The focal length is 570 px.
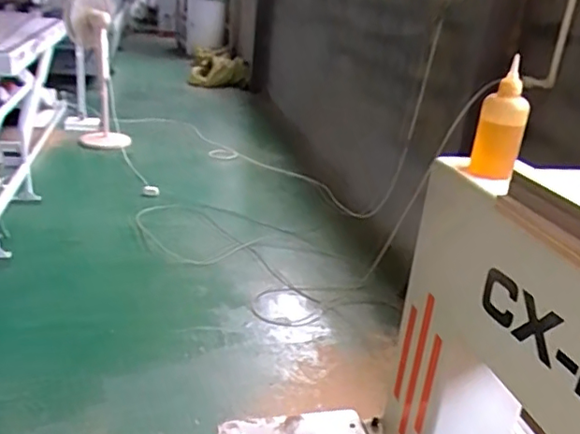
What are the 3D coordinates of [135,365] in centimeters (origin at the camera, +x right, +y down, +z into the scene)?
(-61.7, 59.1, 228.7)

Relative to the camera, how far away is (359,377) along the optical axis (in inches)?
89.39

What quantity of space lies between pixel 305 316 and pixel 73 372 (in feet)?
3.366

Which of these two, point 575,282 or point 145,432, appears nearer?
point 575,282

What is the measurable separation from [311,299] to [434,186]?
203.1 cm

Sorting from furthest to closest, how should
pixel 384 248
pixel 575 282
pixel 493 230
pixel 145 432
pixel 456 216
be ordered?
1. pixel 384 248
2. pixel 145 432
3. pixel 456 216
4. pixel 493 230
5. pixel 575 282

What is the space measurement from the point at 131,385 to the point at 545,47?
2134mm

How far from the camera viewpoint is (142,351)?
7.794 ft

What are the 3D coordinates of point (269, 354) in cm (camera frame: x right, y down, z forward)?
(-8.4, 57.4, 240.6)

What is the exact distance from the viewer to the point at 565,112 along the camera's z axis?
2.120 metres

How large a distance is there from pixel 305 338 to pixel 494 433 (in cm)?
167.8

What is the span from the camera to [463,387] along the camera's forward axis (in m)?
0.802

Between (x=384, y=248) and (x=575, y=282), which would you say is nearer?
(x=575, y=282)

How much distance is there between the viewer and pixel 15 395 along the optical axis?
2076mm

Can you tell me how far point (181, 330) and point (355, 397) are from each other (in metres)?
0.836

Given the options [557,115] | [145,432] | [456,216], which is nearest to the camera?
[456,216]

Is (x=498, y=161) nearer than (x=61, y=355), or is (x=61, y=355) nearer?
(x=498, y=161)

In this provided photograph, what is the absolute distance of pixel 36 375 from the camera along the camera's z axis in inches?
90.18

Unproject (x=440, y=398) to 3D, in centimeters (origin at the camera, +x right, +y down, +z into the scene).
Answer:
(21.8, 26.4, 83.2)

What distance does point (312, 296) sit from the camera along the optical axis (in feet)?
9.267

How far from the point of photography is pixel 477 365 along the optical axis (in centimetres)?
76.1

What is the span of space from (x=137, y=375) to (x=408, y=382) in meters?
1.567

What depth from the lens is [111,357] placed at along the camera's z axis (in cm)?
231.9
